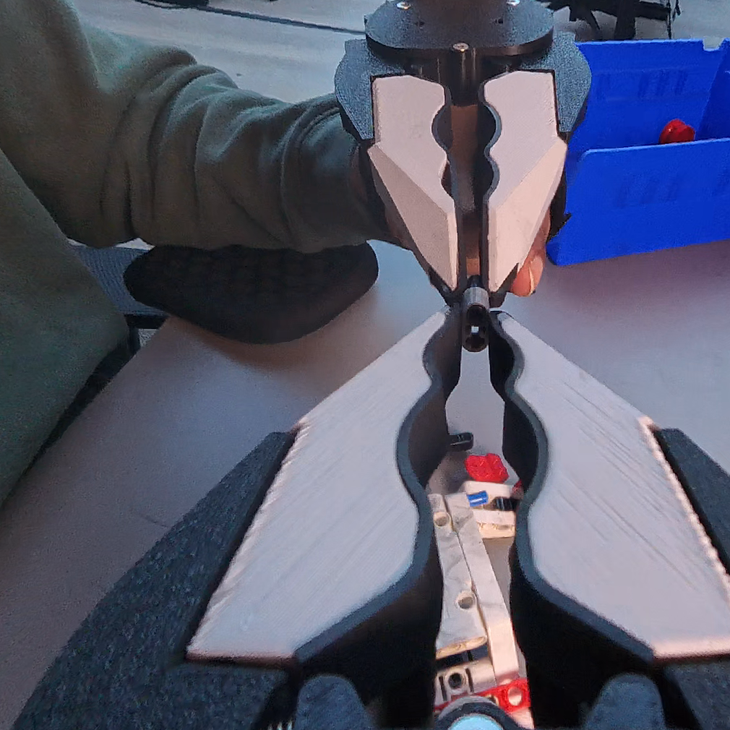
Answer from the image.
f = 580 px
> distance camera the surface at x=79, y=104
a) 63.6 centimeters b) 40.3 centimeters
b) 40.3 centimeters
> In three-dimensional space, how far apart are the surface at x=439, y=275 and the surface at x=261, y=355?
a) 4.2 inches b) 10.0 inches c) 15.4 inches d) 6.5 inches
b) 10.0 inches
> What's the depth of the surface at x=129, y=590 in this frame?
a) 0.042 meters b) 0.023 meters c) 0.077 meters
c) 0.077 meters
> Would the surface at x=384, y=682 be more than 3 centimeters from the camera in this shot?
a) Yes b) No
a) Yes
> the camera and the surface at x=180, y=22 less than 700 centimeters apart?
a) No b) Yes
b) Yes
